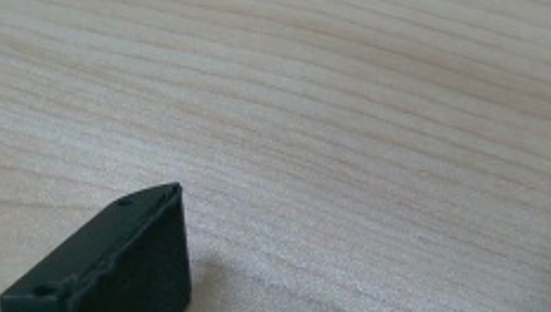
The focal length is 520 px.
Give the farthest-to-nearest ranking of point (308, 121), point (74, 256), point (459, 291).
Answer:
point (308, 121) > point (459, 291) > point (74, 256)

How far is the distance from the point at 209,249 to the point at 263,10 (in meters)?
0.070

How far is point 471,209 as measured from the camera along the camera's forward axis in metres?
0.111

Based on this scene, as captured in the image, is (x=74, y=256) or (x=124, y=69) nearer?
(x=74, y=256)

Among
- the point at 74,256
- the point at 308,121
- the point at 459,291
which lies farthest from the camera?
the point at 308,121

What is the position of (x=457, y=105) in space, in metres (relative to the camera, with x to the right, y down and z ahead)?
(0.046, -0.013, 0.125)

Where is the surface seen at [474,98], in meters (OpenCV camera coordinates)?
(0.051, -0.015, 0.126)

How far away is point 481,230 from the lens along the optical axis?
0.109 meters

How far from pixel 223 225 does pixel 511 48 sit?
0.290 ft

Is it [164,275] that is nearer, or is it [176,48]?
[164,275]

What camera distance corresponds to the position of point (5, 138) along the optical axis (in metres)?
0.138

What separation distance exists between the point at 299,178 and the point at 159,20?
0.065m

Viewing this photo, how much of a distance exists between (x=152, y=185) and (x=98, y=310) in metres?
0.061

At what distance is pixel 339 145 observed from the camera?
0.124 m

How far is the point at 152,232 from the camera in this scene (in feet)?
0.260

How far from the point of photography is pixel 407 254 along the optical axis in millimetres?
109

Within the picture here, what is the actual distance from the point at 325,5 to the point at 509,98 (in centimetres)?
5.8

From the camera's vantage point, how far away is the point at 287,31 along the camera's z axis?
5.66 inches

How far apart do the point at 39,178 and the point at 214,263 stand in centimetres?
4.9

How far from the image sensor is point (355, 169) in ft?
0.395

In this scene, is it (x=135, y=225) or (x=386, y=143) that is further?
(x=386, y=143)

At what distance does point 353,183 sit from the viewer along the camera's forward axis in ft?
0.389

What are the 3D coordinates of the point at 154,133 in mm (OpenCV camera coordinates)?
(-29, -5, 133)
